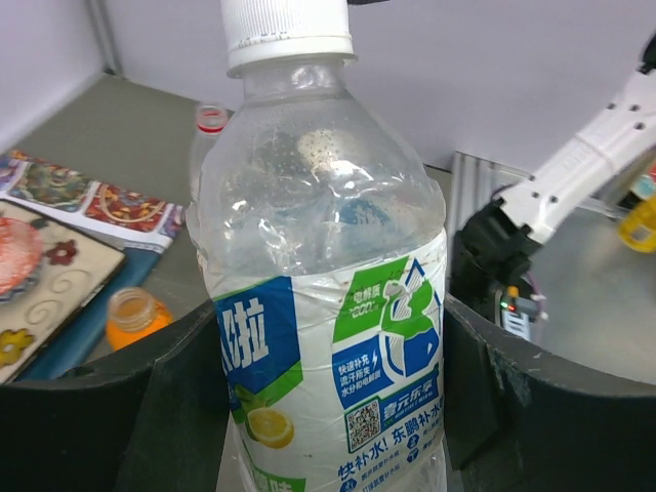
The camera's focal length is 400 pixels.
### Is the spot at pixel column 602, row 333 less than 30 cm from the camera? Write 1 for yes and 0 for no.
0

